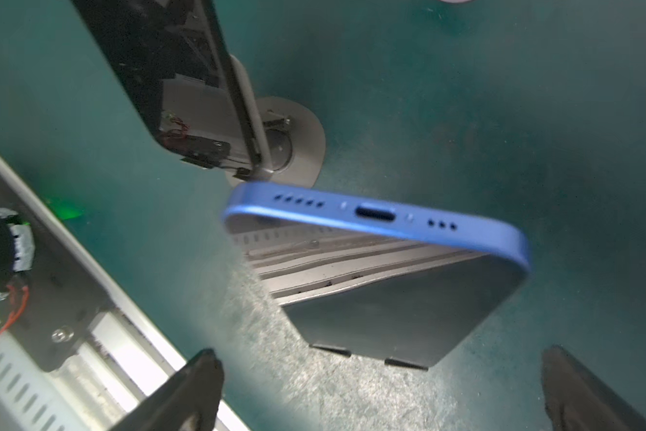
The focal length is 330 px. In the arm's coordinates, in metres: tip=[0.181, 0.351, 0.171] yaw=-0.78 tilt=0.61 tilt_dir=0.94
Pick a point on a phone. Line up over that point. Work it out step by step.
Phone: at (386, 278)
Going straight down, the gripper lands at: (389, 288)
Offset right in the picture ≈ 0.006 m
Offset up in the picture ≈ 0.027 m
Picture right, in the arm's axes = (cos(yaw), sin(yaw)) = (cos(-0.78), sin(-0.78)) = (0.711, -0.703)
Picture up, in the arm's axes = (-sin(yaw), cos(yaw)) = (0.703, 0.711)
Move = offset right × picture right + offset up × picture up = 0.006 × (0.711, -0.703) + 0.027 × (0.703, 0.711) = (0.023, 0.015) m
New position = tip + move = (0.181, 0.351) + (0.023, 0.015) = (0.204, 0.366) m
Length of the move = √(0.023² + 0.015²) = 0.027 m
Lined up before the move (within 0.02 m)? 0.027 ≥ 0.02, so no
